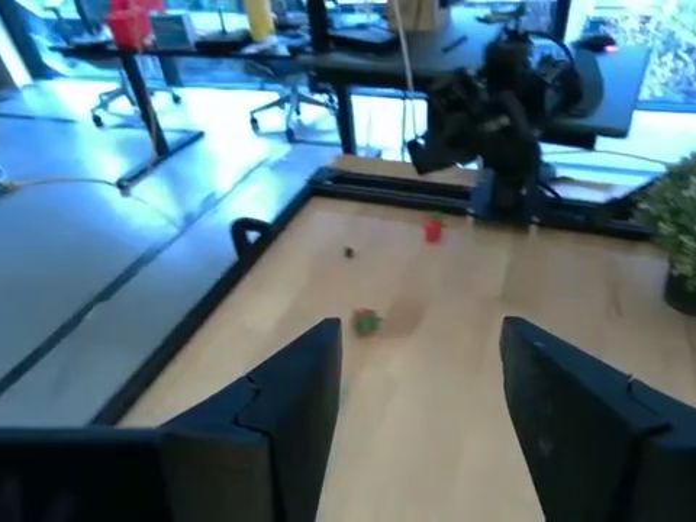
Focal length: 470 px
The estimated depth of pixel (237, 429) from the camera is 0.06m.
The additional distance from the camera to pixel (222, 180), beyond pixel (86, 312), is 0.84m.
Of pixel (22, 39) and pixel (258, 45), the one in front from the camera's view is pixel (258, 45).
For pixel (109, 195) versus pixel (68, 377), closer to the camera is pixel (68, 377).
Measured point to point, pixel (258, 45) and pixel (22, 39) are 3.11m apart.
